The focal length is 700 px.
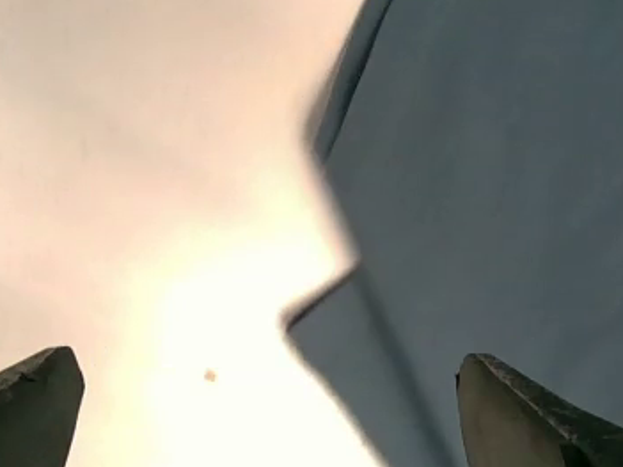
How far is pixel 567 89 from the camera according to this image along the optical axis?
0.294 m

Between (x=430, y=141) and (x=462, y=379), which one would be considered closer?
(x=462, y=379)

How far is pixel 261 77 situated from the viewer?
0.276m

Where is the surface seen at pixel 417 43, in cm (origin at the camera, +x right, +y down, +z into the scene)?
(4.1, -7.3, 27.9)

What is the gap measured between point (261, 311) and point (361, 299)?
43 millimetres

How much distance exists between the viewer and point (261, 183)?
28.4 cm

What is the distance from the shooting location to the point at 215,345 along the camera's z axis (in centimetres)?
29.6

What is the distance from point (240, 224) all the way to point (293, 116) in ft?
0.159

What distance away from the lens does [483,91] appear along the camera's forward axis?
0.288 metres

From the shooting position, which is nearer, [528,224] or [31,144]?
[31,144]

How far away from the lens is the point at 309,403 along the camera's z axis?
1.014 feet

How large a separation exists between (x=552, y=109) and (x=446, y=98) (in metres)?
0.047

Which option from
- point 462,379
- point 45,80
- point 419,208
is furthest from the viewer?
point 419,208

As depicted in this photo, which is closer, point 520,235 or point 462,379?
point 462,379

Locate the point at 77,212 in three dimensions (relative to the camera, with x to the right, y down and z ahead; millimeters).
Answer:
(-93, -8, 274)

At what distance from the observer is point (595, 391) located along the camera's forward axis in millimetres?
330

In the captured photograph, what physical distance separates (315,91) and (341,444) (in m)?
0.158

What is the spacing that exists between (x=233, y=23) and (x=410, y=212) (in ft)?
0.336

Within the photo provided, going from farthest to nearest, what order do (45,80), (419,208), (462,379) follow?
(419,208) → (45,80) → (462,379)

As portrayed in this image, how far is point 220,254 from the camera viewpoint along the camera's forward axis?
288 mm

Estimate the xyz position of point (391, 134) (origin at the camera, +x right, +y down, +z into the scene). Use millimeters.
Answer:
(32, -39, 283)

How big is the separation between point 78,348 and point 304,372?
97 mm

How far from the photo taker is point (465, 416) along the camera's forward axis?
5.70 inches
